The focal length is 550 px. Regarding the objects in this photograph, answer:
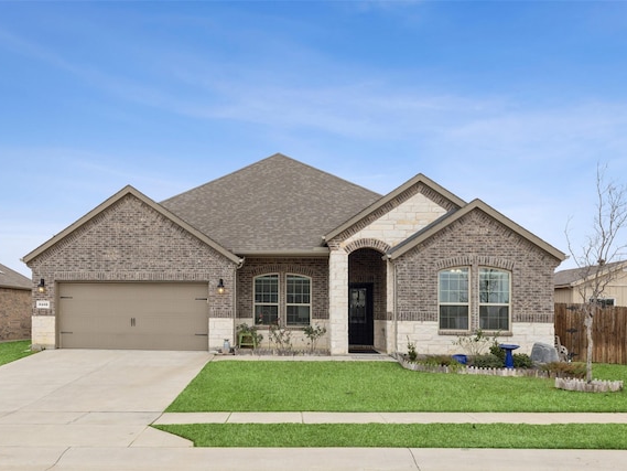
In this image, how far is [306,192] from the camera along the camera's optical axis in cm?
2494

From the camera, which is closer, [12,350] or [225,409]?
[225,409]

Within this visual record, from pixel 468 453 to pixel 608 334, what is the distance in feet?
44.3

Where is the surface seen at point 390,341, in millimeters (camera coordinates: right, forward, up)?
(2604, 18622, -3577)

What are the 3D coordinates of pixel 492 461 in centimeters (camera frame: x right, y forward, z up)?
(248, 768, -314)

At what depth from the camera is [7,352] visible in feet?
67.3

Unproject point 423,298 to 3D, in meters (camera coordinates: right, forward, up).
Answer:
(3.58, 17.94, -2.04)

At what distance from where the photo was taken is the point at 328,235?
62.5ft

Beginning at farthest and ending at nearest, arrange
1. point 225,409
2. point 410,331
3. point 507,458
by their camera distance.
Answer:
point 410,331
point 225,409
point 507,458

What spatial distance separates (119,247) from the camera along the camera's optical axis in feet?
63.9

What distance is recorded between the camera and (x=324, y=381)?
13931 mm

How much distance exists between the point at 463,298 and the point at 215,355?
27.7ft

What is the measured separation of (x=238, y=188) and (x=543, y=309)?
1417 centimetres

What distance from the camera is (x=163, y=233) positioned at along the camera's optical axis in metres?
19.4

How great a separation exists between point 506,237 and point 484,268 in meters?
1.24

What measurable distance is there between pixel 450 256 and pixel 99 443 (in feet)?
41.4

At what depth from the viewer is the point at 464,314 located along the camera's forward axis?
18.0 meters

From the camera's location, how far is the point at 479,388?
13063 millimetres

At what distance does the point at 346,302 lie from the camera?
62.7 feet

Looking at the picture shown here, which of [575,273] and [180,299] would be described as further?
[575,273]

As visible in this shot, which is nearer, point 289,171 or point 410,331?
point 410,331

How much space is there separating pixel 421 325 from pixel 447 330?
0.86 m

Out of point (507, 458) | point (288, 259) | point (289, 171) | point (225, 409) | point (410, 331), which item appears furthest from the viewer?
point (289, 171)
